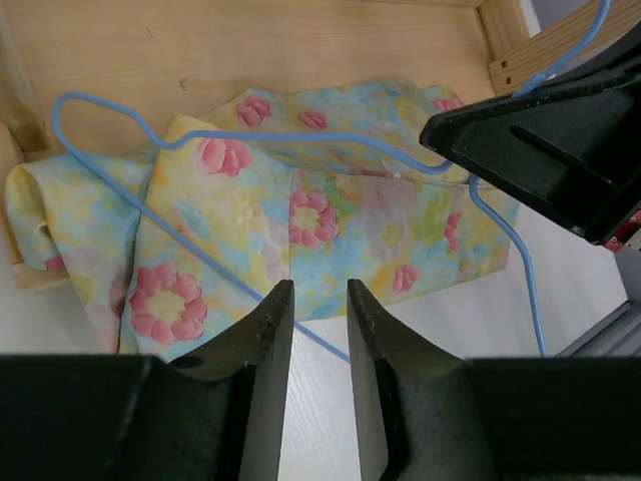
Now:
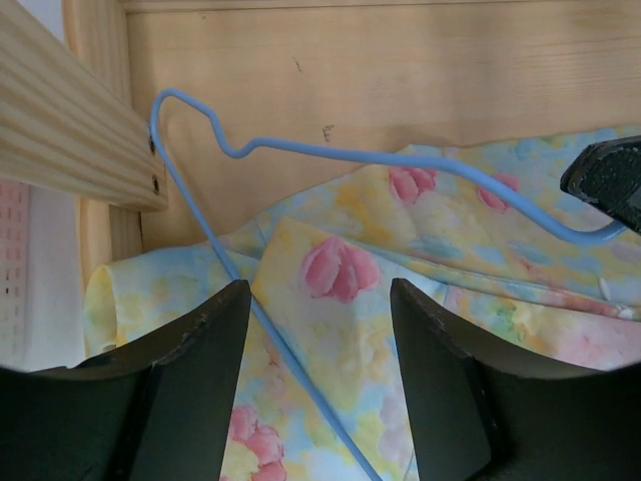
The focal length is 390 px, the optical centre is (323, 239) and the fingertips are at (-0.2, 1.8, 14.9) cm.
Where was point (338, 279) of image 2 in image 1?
[225, 160]
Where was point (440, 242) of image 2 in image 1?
[281, 149]
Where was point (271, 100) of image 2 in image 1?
[132, 59]
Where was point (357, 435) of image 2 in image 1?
[250, 269]
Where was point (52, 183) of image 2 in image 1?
out of view
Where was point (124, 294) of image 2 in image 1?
[46, 183]
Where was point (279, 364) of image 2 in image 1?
[185, 229]
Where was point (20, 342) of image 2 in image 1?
out of view
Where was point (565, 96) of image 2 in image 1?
[343, 61]
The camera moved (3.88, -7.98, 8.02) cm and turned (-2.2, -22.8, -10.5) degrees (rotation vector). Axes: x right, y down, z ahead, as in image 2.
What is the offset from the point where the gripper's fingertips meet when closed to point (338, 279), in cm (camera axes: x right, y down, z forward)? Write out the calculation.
In image 1: (225, 160)
Lens distortion: small
With the camera's turn undone = (225, 160) rotated by (2.2, 22.8, 10.5) degrees = (399, 143)
Disparity in y = 143 − 279 = -136 px
Pixels from centre = 143 − 239 = -96 px
Depth = (focal length × move down − pixels from centre × move ahead) / disparity = (390 × (-7.98) − (-96) × 8.02) / (-136) = (-3112.2 − (-769.92)) / (-136) = -2342.28 / (-136) = 17.2 cm
Right of the camera = (x − centre x) × depth / focal length = (338 − 323) × 17.2 / 390 = 0.7 cm
Down from the camera = (y − centre y) × depth / focal length = (279 − 239) × 17.2 / 390 = 1.8 cm
From the fingertips = (right, down, depth) − fingertips = (0.7, 1.8, 17.2) − (-0.2, 1.8, 14.9) = (0.9, 0.0, 2.3) cm
Would the fingertips close on that exact spot? maybe
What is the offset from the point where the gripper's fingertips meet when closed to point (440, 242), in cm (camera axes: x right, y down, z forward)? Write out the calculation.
In image 1: (281, 149)
Lens distortion: small
With the camera's turn undone = (281, 149) rotated by (2.2, 22.8, 10.5) degrees = (459, 137)
Disparity in y = 137 − 242 = -105 px
Pixels from centre = 137 − 239 = -102 px
Depth = (focal length × move down − pixels from centre × move ahead) / disparity = (390 × (-7.98) − (-102) × 8.02) / (-105) = (-3112.2 − (-818.04)) / (-105) = -2294.16 / (-105) = 21.8 cm
Right of the camera = (x − centre x) × depth / focal length = (440 − 323) × 21.8 / 390 = 6.5 cm
Down from the camera = (y − centre y) × depth / focal length = (242 − 239) × 21.8 / 390 = 0.2 cm
From the fingertips = (right, down, depth) − fingertips = (6.5, 0.2, 21.8) − (-0.2, 1.8, 14.9) = (6.7, -1.6, 6.9) cm
Would the fingertips close on that exact spot? no
